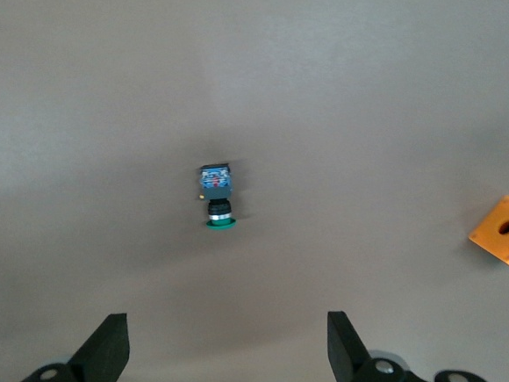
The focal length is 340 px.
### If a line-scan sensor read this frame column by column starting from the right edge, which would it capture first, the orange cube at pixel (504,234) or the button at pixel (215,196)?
the orange cube

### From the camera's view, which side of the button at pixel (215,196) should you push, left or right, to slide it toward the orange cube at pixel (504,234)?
left

